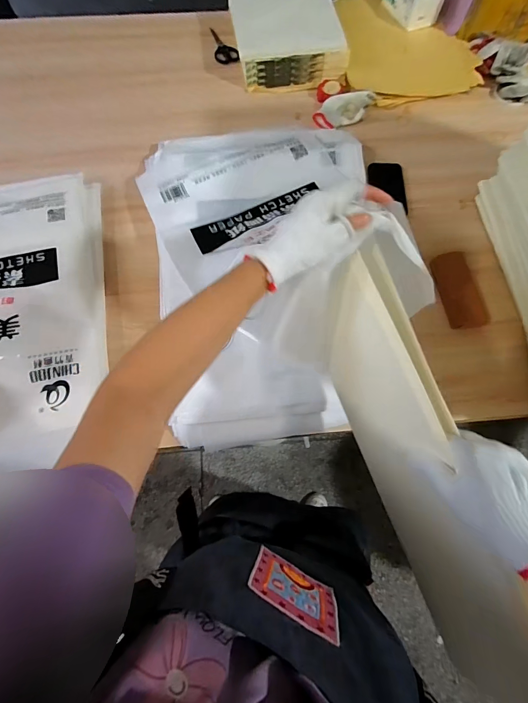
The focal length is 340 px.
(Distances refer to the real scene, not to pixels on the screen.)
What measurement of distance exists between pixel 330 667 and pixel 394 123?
3.383 ft

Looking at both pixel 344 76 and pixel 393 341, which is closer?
pixel 393 341

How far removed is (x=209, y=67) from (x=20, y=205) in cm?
60.2

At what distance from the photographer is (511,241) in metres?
0.656

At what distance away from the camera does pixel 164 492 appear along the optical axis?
4.358 feet

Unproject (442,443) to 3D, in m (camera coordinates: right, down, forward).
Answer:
(0.191, 0.098, 0.365)

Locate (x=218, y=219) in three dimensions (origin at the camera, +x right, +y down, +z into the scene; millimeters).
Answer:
(-94, -271, 694)

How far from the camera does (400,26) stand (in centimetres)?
89.8

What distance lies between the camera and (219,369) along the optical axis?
58.1cm

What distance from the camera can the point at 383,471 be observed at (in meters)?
0.460

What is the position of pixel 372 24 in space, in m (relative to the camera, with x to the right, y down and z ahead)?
(0.295, -0.890, 0.910)

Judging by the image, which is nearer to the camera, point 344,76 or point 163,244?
point 163,244

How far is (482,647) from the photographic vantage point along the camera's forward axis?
1.254 ft

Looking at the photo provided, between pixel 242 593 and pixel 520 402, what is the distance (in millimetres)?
594

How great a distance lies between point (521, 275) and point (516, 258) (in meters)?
0.034

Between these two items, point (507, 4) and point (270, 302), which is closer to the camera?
point (270, 302)

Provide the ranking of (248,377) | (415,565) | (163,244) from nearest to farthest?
(415,565)
(248,377)
(163,244)

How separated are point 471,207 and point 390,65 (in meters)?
0.463

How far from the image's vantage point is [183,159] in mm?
730

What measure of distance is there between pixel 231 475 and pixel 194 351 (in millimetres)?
1080

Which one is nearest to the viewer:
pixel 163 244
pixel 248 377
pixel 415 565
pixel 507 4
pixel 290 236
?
pixel 290 236

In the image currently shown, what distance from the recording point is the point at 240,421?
0.594 metres

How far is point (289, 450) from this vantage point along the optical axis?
1.355 meters
